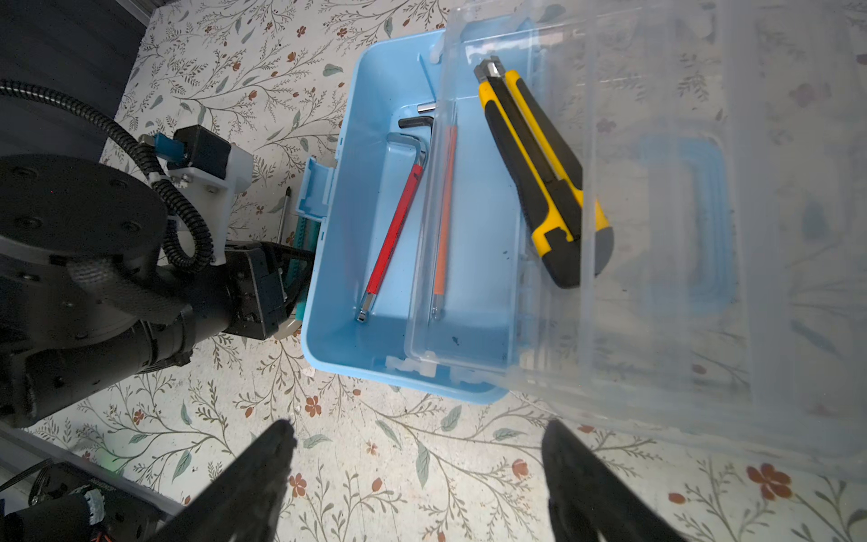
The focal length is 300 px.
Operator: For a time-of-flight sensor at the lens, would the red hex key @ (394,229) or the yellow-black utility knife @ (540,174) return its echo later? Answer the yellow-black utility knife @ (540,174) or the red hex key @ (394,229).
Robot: The red hex key.
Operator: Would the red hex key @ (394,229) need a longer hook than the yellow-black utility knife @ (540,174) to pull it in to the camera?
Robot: Yes.
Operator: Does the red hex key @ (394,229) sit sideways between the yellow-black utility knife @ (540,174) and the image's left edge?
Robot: Yes.
